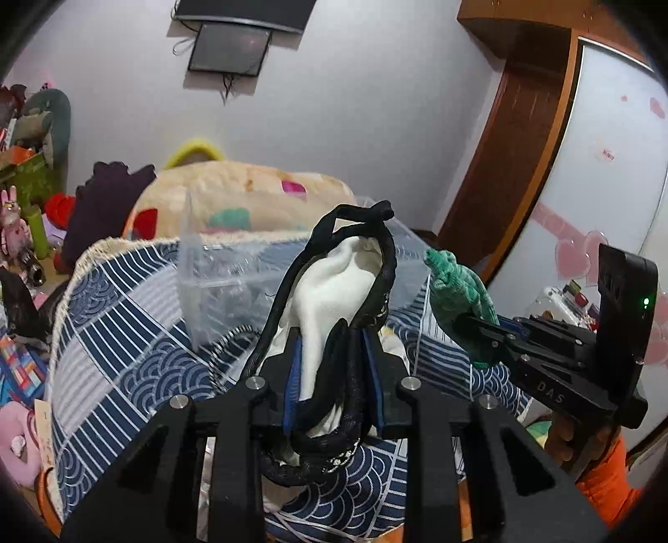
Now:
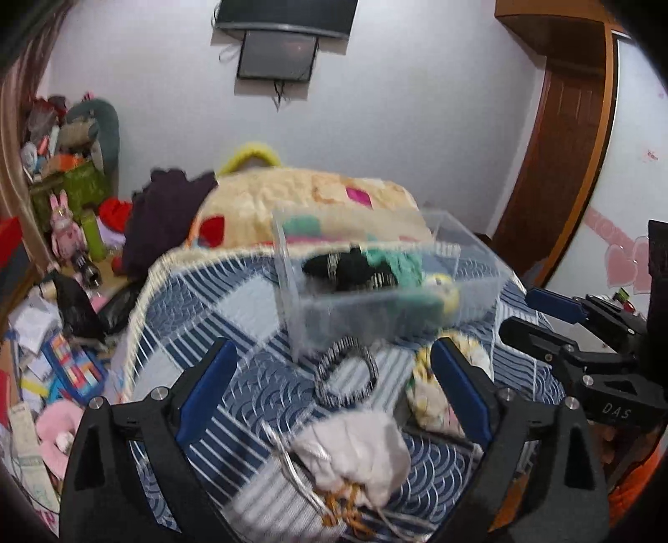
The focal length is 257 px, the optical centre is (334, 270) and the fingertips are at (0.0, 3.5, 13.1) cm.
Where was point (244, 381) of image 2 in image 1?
[145, 367]
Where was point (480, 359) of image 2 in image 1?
[395, 346]
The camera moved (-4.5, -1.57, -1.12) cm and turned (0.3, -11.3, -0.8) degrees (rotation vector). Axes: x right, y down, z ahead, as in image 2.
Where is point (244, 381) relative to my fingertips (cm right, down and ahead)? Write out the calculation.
In image 1: (145, 367)
Lens distortion: too large to triangulate
Depth ≈ 19.6 cm
Right of the camera ≈ -7.8 cm
Down from the camera ≈ 9.5 cm
Offset = (right, down, depth) - fingertips = (-7.8, 9.5, 19.6) - (0.0, 3.5, 13.1) = (-7.8, 6.0, 6.5) cm
Is that point where the fingertips would close? no
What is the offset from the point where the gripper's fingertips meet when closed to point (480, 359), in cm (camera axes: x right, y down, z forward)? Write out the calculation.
In image 1: (395, 346)
Lens distortion: too large to triangulate
Depth ≈ 18.2 cm
Right of the camera ≈ 12.3 cm
Down from the camera ≈ 7.5 cm
Offset = (right, down, depth) - fingertips = (12.3, 7.5, 18.2) - (0.0, 3.5, 13.1) = (12.3, 4.0, 5.1) cm
Is that point where the fingertips would close? no
